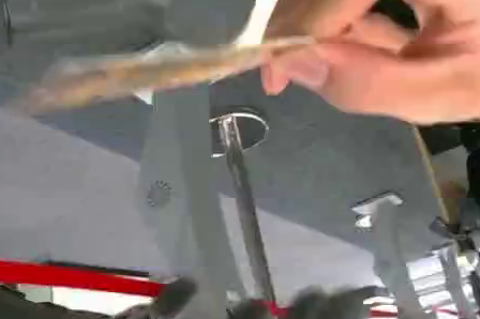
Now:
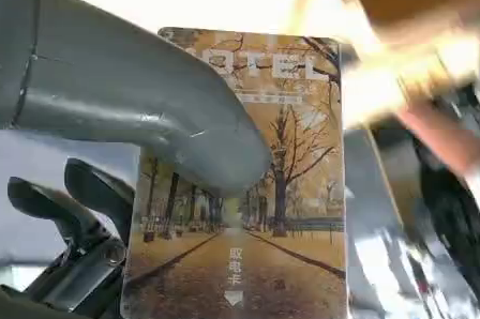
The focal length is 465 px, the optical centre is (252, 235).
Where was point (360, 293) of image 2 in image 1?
[410, 315]
